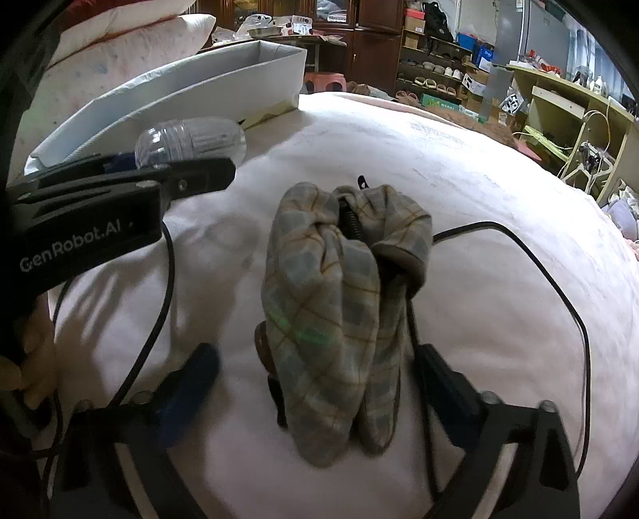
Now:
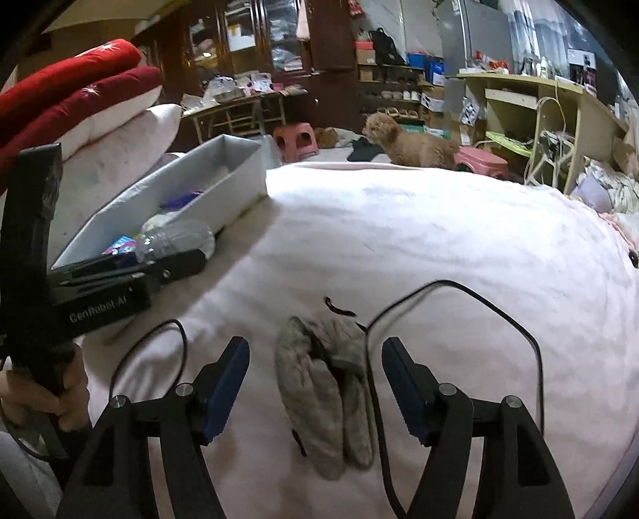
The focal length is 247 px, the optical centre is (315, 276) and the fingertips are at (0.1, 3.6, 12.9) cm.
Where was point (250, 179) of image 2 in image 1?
[283, 77]
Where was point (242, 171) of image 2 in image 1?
[277, 65]
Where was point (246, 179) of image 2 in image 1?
[279, 74]
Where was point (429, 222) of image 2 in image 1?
[481, 173]
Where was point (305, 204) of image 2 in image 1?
[343, 120]
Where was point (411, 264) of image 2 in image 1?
[467, 204]
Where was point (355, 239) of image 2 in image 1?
[402, 161]
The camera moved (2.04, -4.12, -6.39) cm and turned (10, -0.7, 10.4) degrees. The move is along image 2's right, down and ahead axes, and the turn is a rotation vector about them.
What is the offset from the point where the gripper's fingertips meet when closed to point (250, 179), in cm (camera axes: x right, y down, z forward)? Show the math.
Match in image 1: (283, 77)
Lens distortion: too large to triangulate
Depth by eye: about 31.0 cm
Right of the camera: about -8.9 cm
Down from the camera: about -13.2 cm
Offset = (right, down, depth) - fingertips = (-8.9, -13.2, 31.0) - (0.1, 3.6, 12.9) = (-9.0, -16.8, 18.1) cm
Would the fingertips close on that exact spot? no
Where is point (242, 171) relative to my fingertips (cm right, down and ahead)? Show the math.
Match in image 1: (277, 65)
Lens distortion: too large to triangulate
Depth by eye: about 28.7 cm
Right of the camera: about -9.4 cm
Down from the camera: about -13.5 cm
Offset = (right, down, depth) - fingertips = (-9.4, -13.5, 28.7) - (0.1, 3.6, 12.9) = (-9.5, -17.1, 15.8) cm
Would the fingertips close on that exact spot? no
